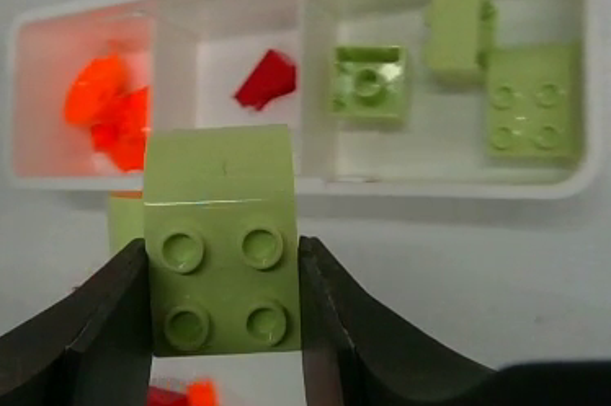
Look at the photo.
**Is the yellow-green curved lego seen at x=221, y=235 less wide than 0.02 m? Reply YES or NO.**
NO

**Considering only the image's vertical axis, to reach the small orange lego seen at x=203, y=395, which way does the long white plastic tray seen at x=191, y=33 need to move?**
Down

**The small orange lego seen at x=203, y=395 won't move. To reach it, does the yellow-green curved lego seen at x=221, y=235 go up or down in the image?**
Down

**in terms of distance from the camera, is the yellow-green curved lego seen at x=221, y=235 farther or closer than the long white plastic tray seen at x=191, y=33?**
Closer

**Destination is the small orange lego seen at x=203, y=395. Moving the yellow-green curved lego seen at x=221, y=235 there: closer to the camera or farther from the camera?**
Farther

